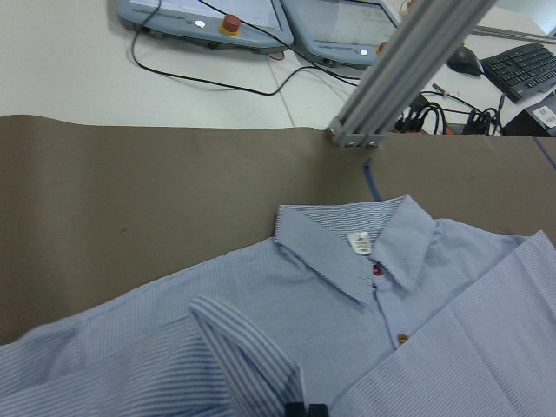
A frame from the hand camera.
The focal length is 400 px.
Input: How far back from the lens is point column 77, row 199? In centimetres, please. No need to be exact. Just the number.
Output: 34
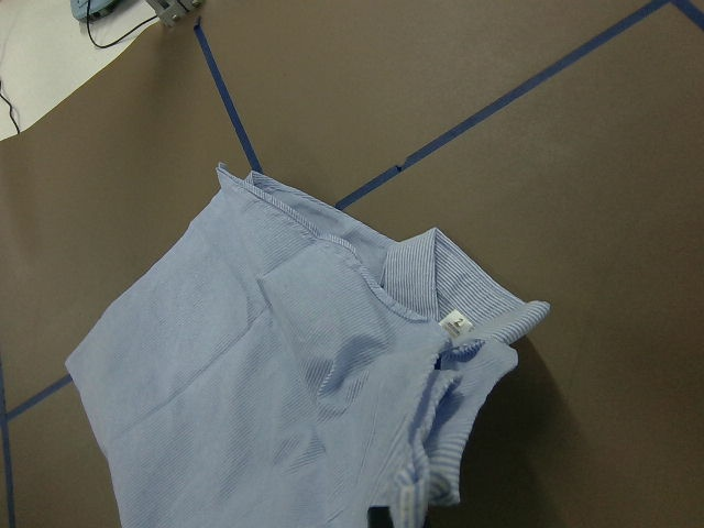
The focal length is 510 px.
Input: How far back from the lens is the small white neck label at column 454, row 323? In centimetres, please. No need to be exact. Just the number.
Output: 39
